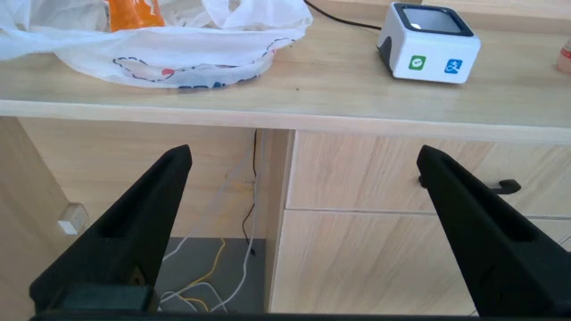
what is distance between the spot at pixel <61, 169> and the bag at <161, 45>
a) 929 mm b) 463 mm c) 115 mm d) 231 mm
a) 929 mm
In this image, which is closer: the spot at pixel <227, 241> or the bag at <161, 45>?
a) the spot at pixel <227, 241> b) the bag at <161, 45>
b) the bag at <161, 45>
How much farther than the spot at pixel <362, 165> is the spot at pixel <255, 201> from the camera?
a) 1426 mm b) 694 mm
b) 694 mm
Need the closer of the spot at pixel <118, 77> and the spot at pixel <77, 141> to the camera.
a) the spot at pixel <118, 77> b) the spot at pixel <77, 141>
a) the spot at pixel <118, 77>
